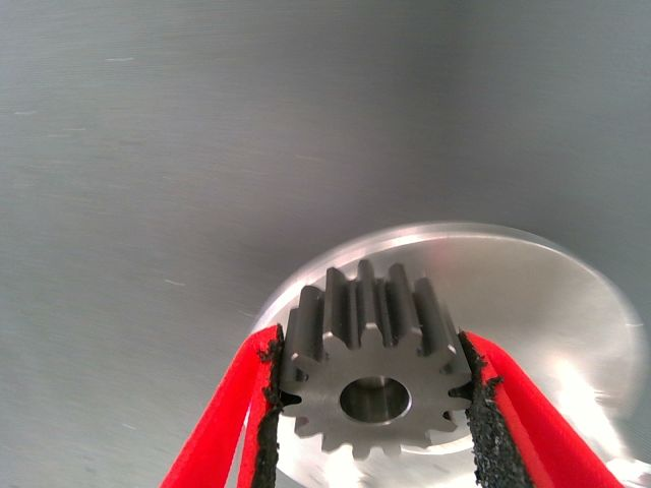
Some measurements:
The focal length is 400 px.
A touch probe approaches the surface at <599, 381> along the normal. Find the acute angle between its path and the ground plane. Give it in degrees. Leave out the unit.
89
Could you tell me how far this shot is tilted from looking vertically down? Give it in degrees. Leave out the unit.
28
